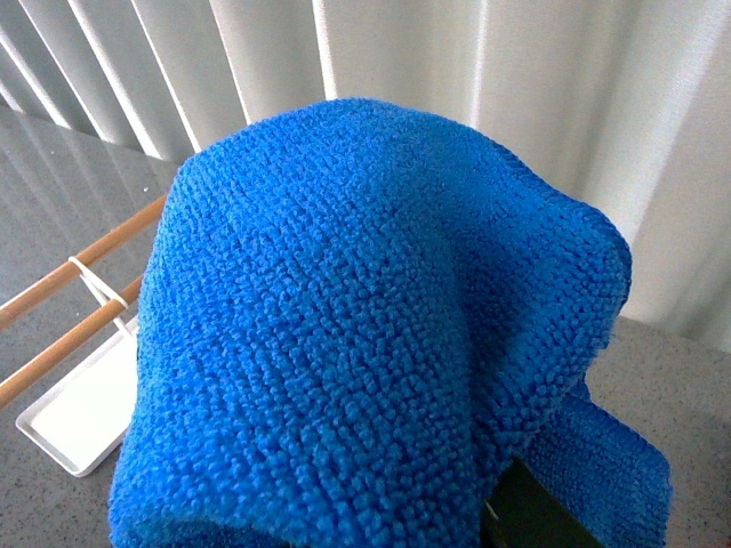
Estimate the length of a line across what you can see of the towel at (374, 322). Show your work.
True size ~ 8.0 cm
Edges: (140, 323), (613, 322)
Size in the image = sqrt((613 - 140)**2 + (323 - 322)**2) = 473 px
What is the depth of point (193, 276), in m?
0.075
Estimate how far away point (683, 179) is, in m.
0.364
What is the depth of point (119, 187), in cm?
72.7
